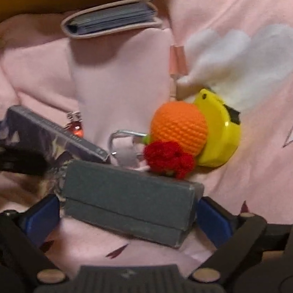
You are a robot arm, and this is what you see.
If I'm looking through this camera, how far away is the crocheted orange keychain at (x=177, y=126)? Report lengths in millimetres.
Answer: Around 170 millimetres.
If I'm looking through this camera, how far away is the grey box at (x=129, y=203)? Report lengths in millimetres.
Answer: Around 126 millimetres.
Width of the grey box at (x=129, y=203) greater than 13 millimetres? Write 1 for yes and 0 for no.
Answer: 1
